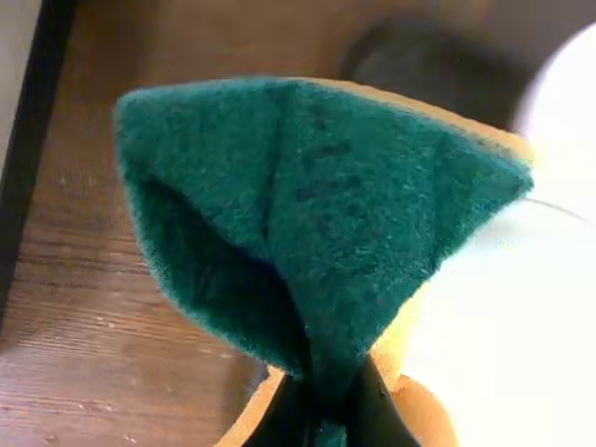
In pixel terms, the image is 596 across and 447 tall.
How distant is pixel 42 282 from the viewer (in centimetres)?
22.2

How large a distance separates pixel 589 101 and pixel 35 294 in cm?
34.8

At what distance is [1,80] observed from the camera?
0.21 meters

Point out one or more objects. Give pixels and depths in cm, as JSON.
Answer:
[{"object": "folded sponge", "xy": [311, 210], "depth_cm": 7.6}]

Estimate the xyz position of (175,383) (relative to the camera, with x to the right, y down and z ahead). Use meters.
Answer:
(-0.068, 0.089, 0.231)

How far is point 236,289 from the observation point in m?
0.08

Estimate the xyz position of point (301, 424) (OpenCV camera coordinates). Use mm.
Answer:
(1, 31, 62)

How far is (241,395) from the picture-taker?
9.30 inches

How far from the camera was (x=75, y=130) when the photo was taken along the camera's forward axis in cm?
22.2

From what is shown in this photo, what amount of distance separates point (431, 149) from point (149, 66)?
19.6 centimetres

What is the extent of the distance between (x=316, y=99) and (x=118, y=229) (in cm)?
17.9

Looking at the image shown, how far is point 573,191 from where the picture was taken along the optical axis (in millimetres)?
258

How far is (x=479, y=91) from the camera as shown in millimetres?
249

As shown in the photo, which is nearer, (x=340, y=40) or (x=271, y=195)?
(x=271, y=195)

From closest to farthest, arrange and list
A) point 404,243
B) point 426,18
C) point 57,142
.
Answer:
point 404,243 → point 57,142 → point 426,18

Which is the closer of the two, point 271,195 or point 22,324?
point 271,195

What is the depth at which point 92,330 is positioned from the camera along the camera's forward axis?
0.739ft

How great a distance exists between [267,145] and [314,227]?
0.061 feet
